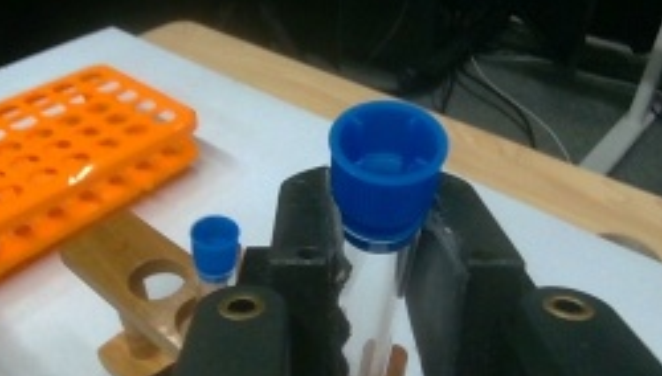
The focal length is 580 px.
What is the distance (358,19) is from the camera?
1.703m

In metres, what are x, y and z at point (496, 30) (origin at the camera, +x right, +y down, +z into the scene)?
(0.598, -0.571, 2.099)

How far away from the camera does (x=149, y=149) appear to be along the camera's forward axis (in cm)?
37.2

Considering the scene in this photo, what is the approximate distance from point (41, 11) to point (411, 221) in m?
1.300

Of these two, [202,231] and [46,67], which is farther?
[46,67]

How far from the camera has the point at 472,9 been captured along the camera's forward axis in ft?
6.173

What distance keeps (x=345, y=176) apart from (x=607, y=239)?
1.142ft

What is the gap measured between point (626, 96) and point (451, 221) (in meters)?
1.995

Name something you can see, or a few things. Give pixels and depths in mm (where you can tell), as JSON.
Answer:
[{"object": "clear glass tube", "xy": [364, 319]}, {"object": "blue cap", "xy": [387, 173], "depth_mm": 79}]

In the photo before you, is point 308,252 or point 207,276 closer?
point 308,252

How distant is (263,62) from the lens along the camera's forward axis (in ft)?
1.994

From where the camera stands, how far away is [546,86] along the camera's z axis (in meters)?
1.881

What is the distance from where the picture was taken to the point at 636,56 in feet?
6.746

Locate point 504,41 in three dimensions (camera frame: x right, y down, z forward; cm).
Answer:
(63.9, -54.3, 214.1)

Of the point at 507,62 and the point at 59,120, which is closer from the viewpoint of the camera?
the point at 59,120

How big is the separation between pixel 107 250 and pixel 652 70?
1.628 m

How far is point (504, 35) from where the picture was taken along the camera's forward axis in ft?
7.132

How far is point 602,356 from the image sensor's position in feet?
0.200
